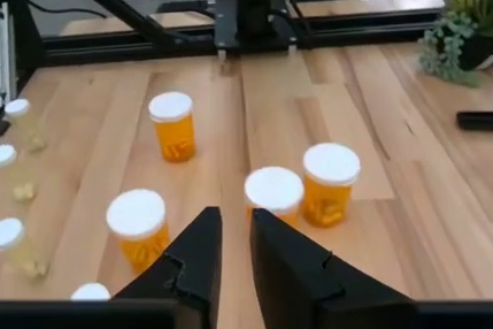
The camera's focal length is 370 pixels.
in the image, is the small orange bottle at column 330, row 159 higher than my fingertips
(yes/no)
Yes
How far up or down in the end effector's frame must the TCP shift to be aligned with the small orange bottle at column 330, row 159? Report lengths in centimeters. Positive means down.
5.3
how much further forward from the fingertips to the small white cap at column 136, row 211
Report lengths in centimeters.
15.4
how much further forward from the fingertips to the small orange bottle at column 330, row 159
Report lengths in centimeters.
19.0
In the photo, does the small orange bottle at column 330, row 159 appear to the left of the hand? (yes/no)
No
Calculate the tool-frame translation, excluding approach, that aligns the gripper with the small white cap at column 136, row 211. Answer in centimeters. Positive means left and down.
[6.4, 8.1]
